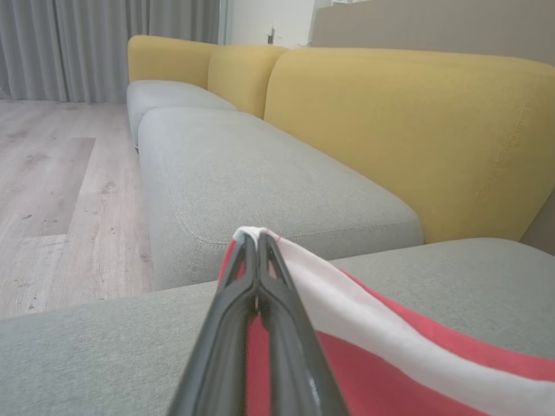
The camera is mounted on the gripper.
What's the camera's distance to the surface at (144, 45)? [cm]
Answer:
217.0 centimeters
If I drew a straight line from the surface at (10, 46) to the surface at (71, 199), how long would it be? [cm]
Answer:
246.7 centimeters
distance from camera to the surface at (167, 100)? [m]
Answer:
1.408 meters
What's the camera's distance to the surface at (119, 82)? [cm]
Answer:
285.8 centimeters
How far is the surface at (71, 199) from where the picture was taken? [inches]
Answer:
43.1 inches
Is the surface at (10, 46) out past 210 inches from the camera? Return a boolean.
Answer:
false
